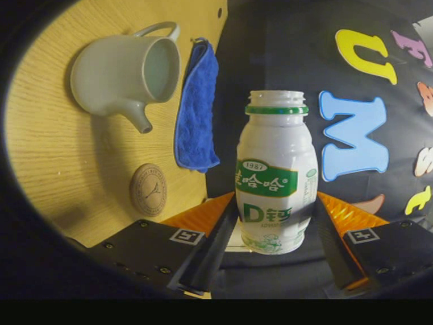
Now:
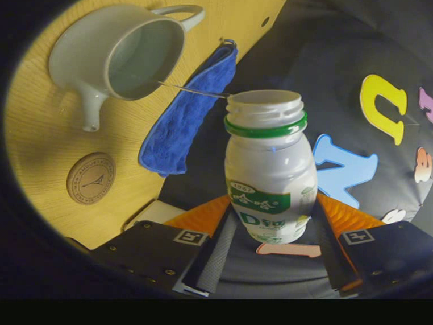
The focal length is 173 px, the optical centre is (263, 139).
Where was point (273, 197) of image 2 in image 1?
moved
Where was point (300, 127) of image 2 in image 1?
moved
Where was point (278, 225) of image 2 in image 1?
moved
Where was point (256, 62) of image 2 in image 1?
[233, 50]
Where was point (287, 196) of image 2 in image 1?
moved
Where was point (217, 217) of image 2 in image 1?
on the gripper
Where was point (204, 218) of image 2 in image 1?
on the gripper
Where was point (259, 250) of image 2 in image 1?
hidden
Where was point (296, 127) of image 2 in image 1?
moved
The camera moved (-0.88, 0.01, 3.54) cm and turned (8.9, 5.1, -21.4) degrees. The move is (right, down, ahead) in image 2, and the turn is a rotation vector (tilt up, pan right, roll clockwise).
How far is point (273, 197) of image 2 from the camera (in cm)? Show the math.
In image 1: it moved, so can't triangulate
Depth by eye ≈ 9.5 cm
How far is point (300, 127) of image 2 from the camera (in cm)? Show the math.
In image 1: it moved, so can't triangulate
Depth by eye ≈ 8.9 cm
